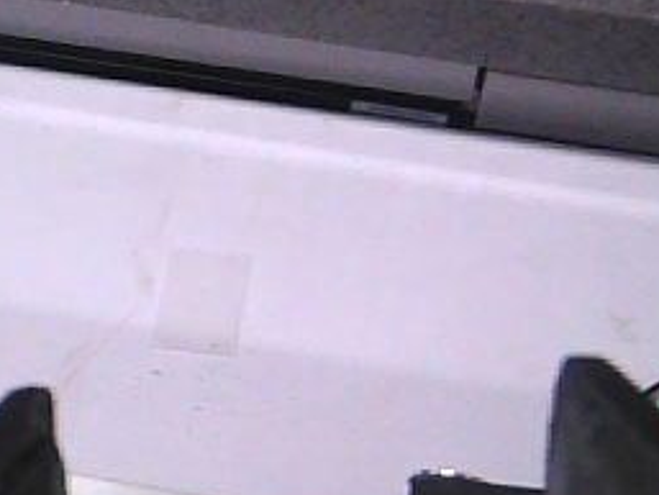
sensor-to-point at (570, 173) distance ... 0.492 m.
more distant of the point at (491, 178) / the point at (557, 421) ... The point at (491, 178).
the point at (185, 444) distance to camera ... 0.428 m.
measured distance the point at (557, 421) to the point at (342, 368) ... 0.333 m.
